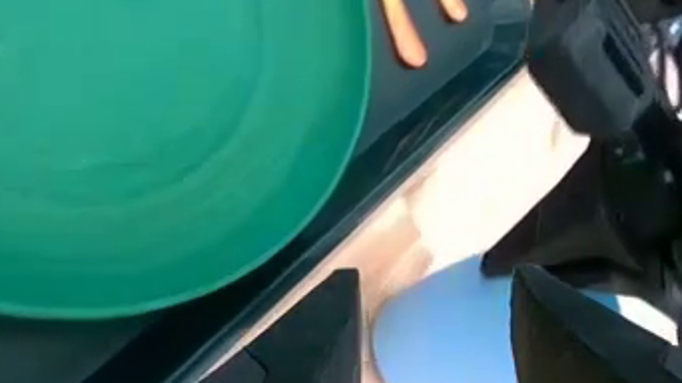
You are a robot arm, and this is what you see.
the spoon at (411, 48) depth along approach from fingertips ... 302 millimetres
